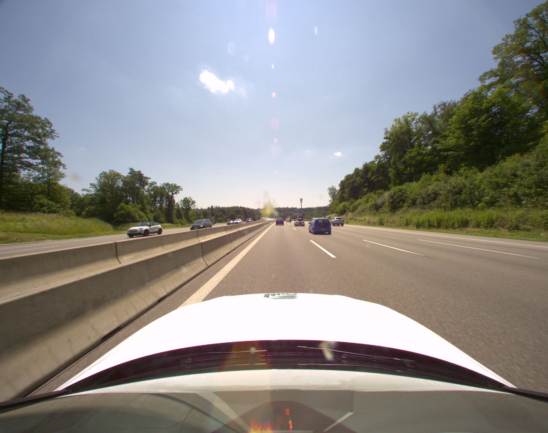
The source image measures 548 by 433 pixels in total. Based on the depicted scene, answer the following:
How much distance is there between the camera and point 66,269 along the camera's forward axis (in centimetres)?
463

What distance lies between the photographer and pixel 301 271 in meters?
5.79

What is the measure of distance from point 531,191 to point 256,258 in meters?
24.4

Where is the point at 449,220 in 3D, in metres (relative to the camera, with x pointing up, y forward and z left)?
(-0.60, 23.11, -19.35)

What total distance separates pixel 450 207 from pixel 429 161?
2680 cm

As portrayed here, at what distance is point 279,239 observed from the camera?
14.0 m

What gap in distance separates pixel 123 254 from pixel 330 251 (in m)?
7.62

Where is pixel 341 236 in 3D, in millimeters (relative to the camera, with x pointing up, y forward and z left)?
(-1628, 15929, -4982)

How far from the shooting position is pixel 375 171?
61602 mm

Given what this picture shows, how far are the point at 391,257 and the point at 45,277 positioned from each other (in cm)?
951

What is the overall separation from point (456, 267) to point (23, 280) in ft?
33.2

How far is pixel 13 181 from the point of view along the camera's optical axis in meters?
33.1

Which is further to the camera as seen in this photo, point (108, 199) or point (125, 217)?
point (108, 199)

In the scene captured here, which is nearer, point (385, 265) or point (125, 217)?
point (385, 265)

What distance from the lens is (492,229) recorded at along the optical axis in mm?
18414

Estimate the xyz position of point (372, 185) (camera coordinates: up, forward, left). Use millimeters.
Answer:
(9367, 64849, -29870)

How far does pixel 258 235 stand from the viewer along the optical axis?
17680mm

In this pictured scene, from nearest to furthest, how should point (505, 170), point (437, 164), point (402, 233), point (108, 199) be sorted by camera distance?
point (402, 233) → point (505, 170) → point (437, 164) → point (108, 199)

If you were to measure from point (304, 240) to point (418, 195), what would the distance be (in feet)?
94.1

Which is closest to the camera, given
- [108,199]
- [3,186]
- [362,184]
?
[3,186]

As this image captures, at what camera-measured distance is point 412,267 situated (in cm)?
607

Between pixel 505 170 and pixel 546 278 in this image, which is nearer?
pixel 546 278

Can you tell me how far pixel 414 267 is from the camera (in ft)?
19.9
